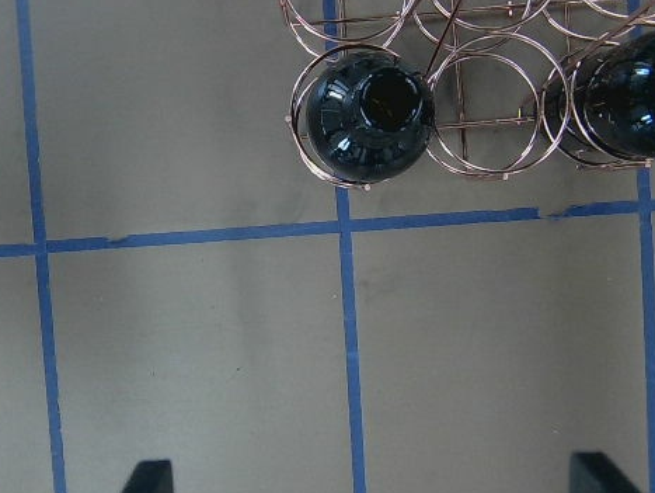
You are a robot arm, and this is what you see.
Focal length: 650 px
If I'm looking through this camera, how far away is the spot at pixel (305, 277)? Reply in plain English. The z-distance from the camera to the spot at pixel (305, 277) is 20.6 inches.
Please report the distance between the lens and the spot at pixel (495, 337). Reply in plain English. Seen from the camera, the spot at pixel (495, 337) lies at a depth of 20.7 inches.
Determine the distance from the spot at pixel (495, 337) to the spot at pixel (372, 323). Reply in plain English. Taking depth into account, the spot at pixel (495, 337) and the spot at pixel (372, 323) are 3.9 inches apart.
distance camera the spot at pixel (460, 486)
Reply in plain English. The spot at pixel (460, 486) is at a depth of 21.0 inches.
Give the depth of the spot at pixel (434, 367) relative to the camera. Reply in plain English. The spot at pixel (434, 367) lies at roughly 20.7 inches from the camera.
